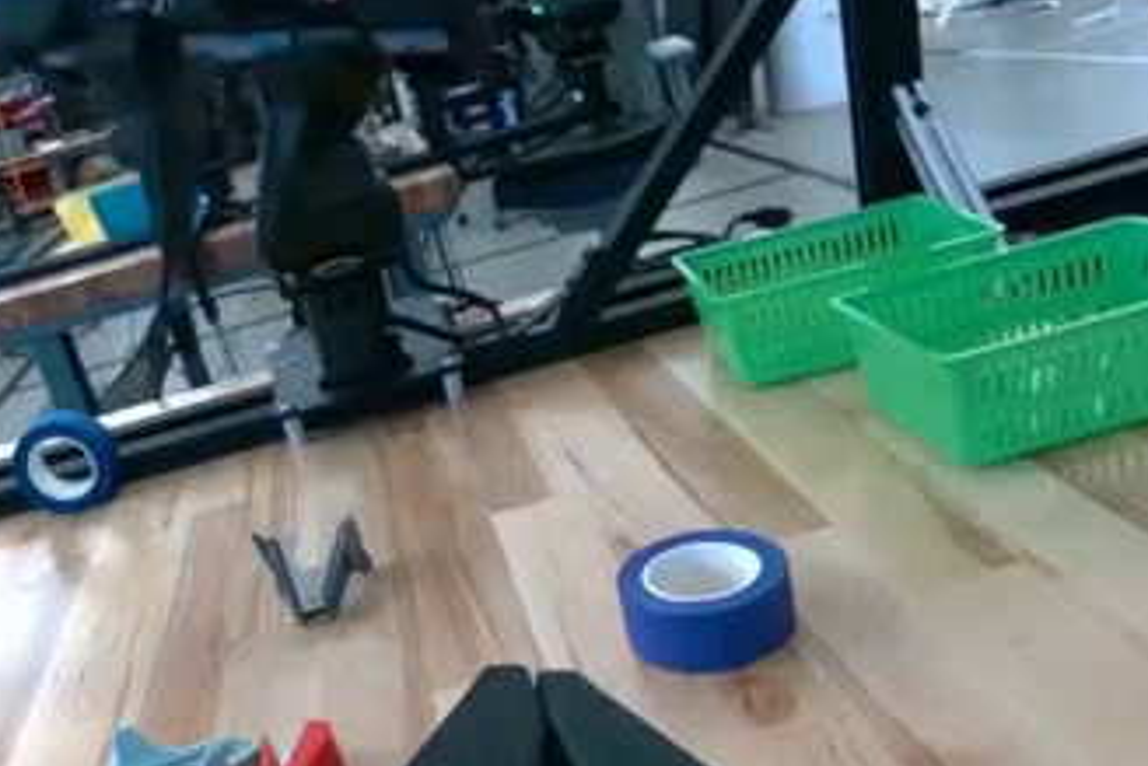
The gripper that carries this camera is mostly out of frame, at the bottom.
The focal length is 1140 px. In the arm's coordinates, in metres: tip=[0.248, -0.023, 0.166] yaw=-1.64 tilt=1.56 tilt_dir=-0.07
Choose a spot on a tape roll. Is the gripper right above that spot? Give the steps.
Tape roll: at (705, 585)
Where the gripper would land: below the image
Gap right in the image ≈ 0.063 m
Gap up in the image ≈ 0.292 m
Image right, in the arm's axes = (cos(yaw), sin(yaw)) = (cos(-1.64), sin(-1.64)) = (-0.069, -0.998)
Image up, in the arm's axes = (-sin(yaw), cos(yaw)) = (0.998, -0.069)
Move = gap right × image right + gap up × image up = 0.063 × (-0.069, -0.998) + 0.292 × (0.998, -0.069) = (0.287, -0.083) m
Target = tip + move = (0.248, -0.023) + (0.287, -0.083) = (0.535, -0.106) m
Length of the move = √(0.287² + (-0.083)²) = 0.299 m
Lined up (within 0.02 m)? 0.299 ≥ 0.02, so no
